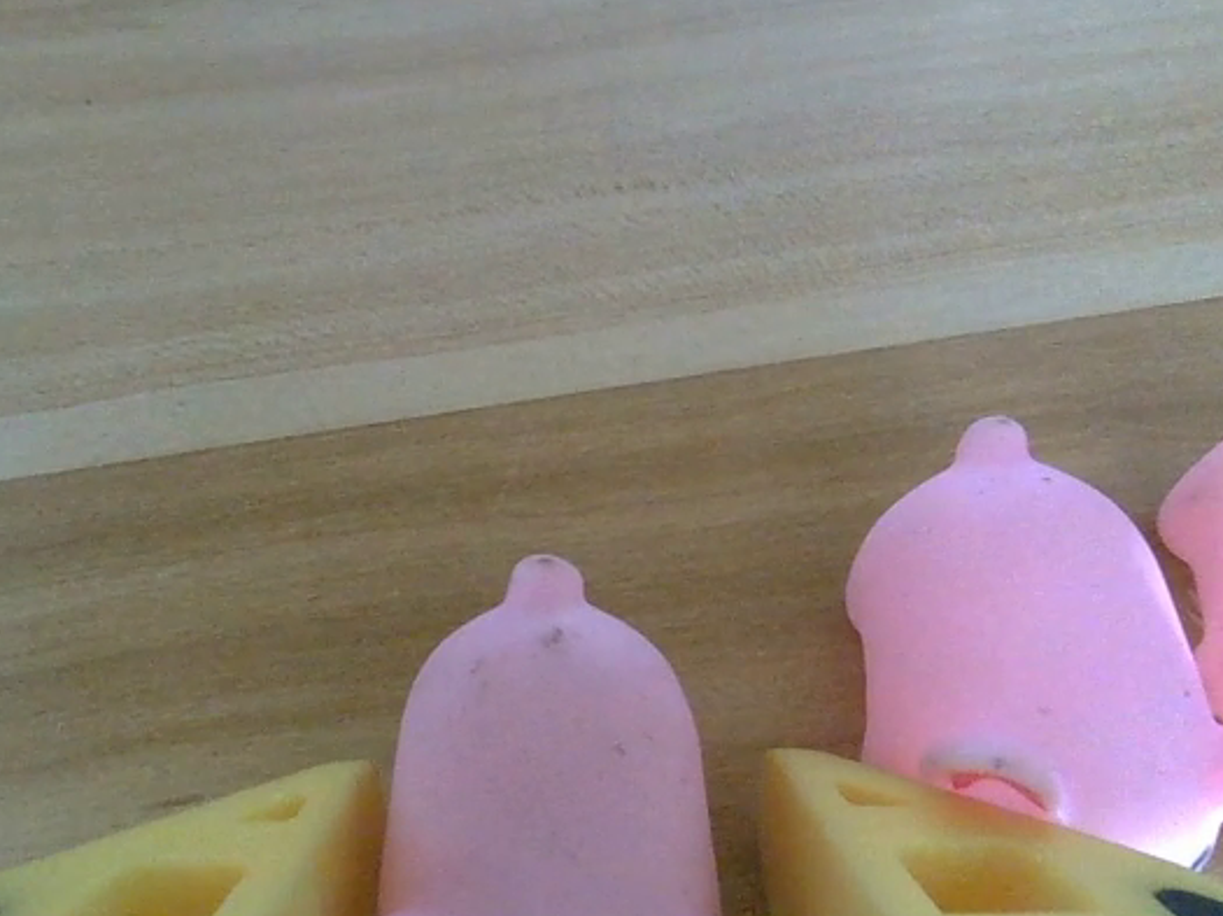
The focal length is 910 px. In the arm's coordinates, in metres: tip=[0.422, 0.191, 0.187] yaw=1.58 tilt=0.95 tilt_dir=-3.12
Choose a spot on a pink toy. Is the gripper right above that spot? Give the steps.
Pink toy: pixel (1033, 679)
Spot straight below the gripper: (572, 797)
Offset right in the image ≈ 0.041 m
Offset up in the image ≈ 0.007 m
Image right, in the arm's axes = (cos(yaw), sin(yaw)) = (cos(1.58), sin(1.58)) = (-0.009, 1.000)
Image up, in the arm's axes = (-sin(yaw), cos(yaw)) = (-1.000, -0.009)
Move = offset right * image right + offset up * image up = 0.041 * (-0.009, 1.000) + 0.007 * (-1.000, -0.009) = (-0.007, 0.041) m
Goal = tip + move = (0.422, 0.191) + (-0.007, 0.041) = (0.415, 0.232) m
Length of the move = sqrt((-0.007)^2 + 0.041^2) = 0.042 m
Lined up (within 0.02 m)? 0.042 >= 0.02, so no
